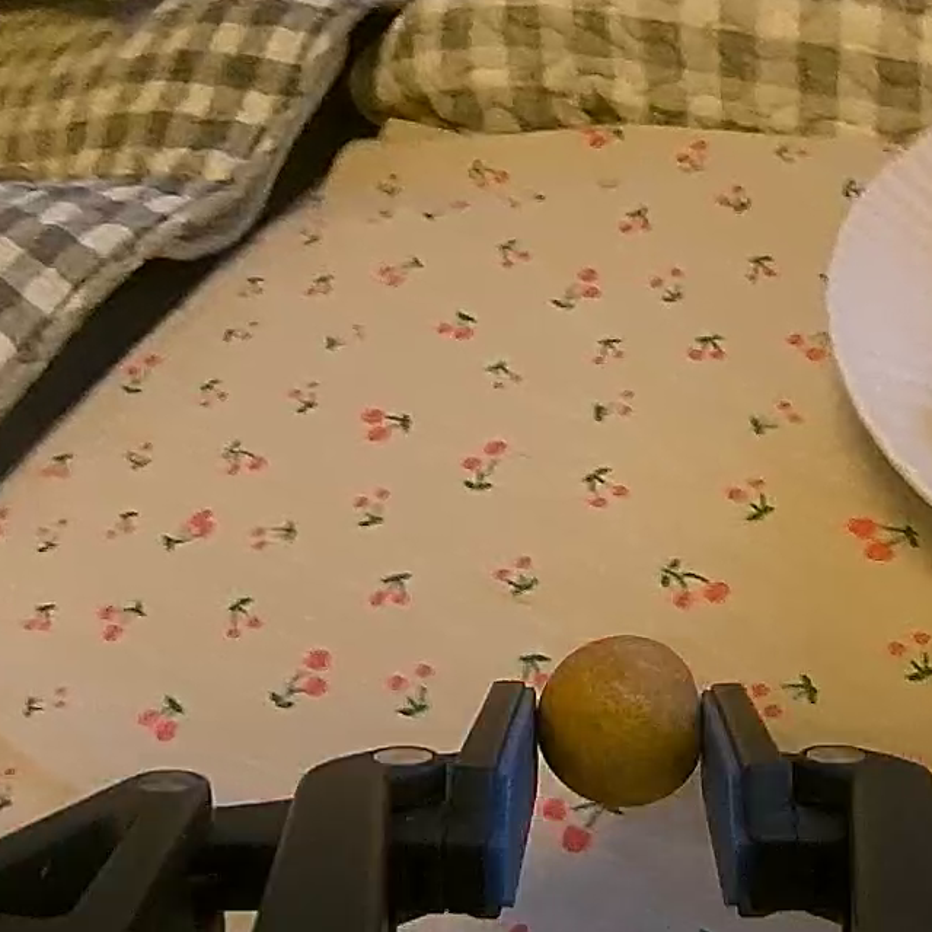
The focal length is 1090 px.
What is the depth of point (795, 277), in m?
0.332
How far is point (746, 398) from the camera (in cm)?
29.9
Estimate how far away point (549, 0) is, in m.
0.396
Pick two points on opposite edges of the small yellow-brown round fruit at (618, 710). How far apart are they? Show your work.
True span ~ 2.3 cm
Opposite edges: (618, 635), (618, 808)
Span in pixels = 808 - 635 = 173 px
